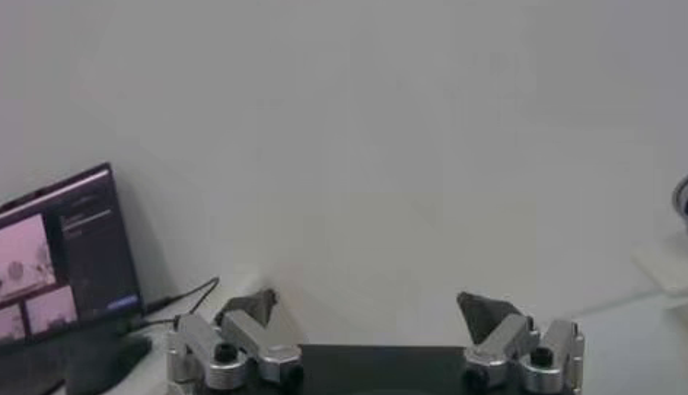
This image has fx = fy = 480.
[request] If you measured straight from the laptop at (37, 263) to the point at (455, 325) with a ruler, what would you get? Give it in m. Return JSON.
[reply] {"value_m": 0.689}
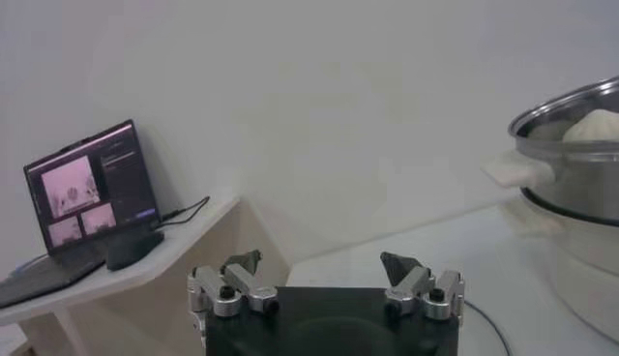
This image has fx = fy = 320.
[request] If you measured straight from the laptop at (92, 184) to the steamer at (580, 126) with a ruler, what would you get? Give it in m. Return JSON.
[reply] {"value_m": 0.953}
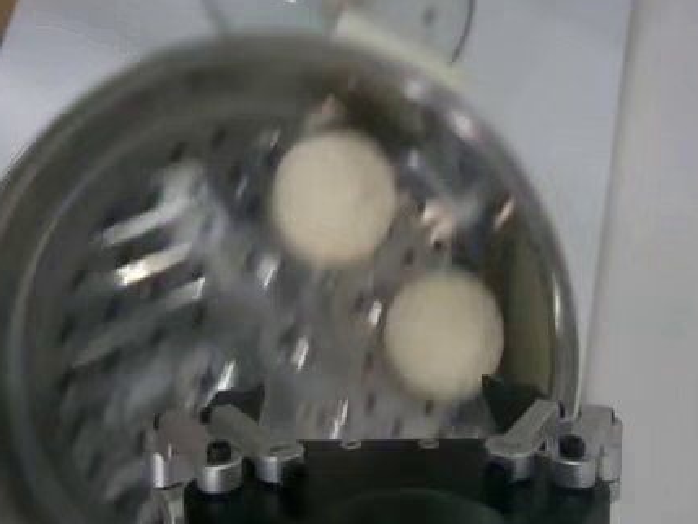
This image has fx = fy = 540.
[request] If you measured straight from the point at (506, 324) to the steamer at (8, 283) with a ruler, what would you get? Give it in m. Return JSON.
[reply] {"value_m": 0.271}
